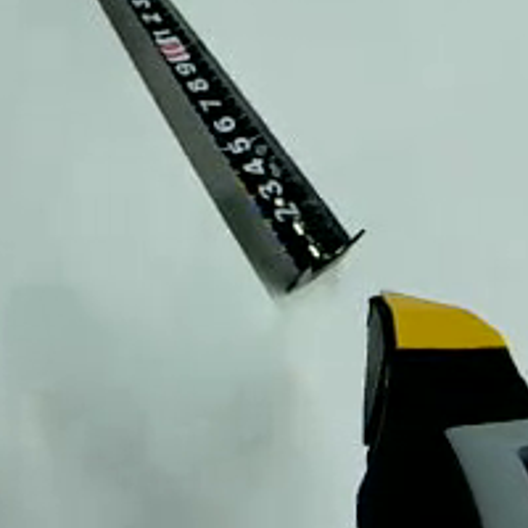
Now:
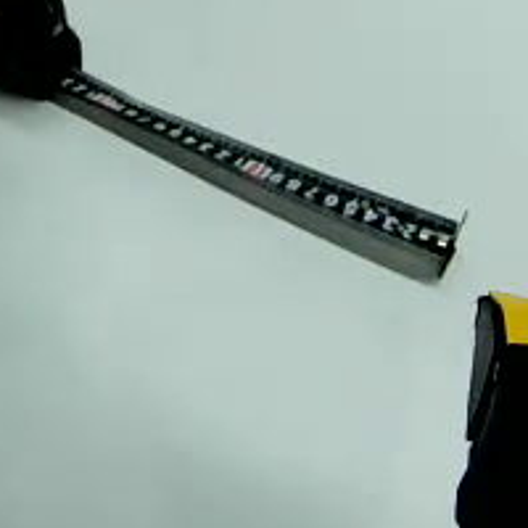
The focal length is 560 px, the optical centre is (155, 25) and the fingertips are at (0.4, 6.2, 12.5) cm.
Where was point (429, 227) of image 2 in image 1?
[312, 223]
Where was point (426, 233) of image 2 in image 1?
[303, 228]
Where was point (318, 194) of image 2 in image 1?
[216, 109]
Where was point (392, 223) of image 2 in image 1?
[273, 190]
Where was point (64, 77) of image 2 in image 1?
out of view
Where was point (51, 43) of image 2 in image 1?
out of view
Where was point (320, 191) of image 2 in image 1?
[221, 107]
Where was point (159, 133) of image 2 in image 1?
out of view
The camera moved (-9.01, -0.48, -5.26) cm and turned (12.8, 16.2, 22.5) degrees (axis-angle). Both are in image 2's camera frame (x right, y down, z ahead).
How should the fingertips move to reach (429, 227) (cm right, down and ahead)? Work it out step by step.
Match in image 1: (312, 223)
Lens distortion: too large to triangulate
Depth: about 21.6 cm
Right of the camera: about 12.2 cm
Down from the camera: about 9.0 cm
Offset = (right, down, depth) - fingertips = (12.2, 9.0, 21.6) - (0.4, 6.2, 12.5) = (11.8, 2.8, 9.1) cm
Would the fingertips close on that exact spot? no
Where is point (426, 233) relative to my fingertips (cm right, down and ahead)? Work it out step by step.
Match in image 1: (303, 228)
Lens distortion: too large to triangulate
Depth: about 21.4 cm
Right of the camera: about 11.9 cm
Down from the camera: about 9.2 cm
Offset = (right, down, depth) - fingertips = (11.9, 9.2, 21.4) - (0.4, 6.2, 12.5) = (11.5, 3.0, 8.9) cm
Would the fingertips close on that exact spot? no
